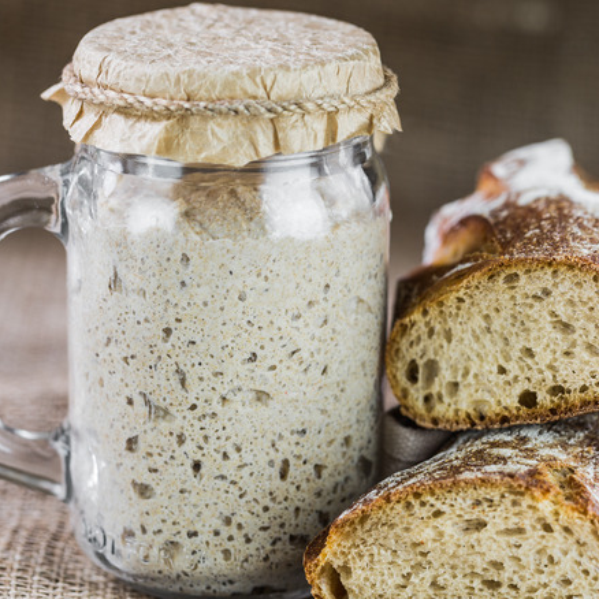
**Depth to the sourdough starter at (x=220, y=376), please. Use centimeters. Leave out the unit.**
44.5

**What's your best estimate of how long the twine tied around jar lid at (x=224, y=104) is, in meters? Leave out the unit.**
0.076

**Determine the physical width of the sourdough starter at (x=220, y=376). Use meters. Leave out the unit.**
0.076

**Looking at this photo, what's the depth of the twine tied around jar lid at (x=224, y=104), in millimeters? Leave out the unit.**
421

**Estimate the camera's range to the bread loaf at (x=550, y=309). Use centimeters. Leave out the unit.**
45.7

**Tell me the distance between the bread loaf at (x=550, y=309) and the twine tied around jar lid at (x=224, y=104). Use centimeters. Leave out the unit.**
9.8

